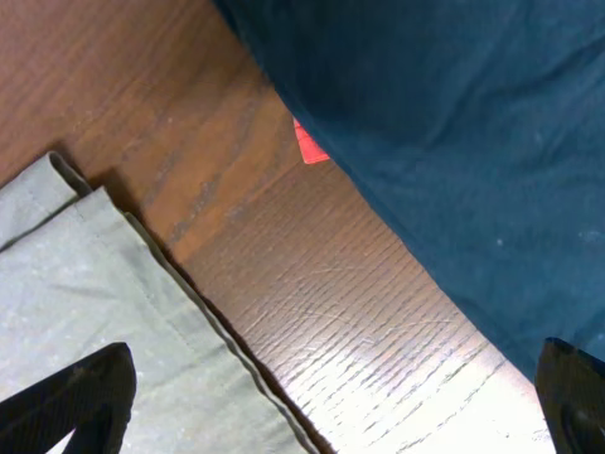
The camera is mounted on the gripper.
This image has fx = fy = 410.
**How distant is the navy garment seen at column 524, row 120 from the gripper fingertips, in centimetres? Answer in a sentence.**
Measured at the fingertips, my distance to the navy garment seen at column 524, row 120 is 16.8 centimetres.

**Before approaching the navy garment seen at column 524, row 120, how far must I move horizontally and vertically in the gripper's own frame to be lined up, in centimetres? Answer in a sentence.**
The alignment correction needed for the navy garment seen at column 524, row 120 in the gripper frame is 9.5 centimetres right and 3.5 centimetres up.

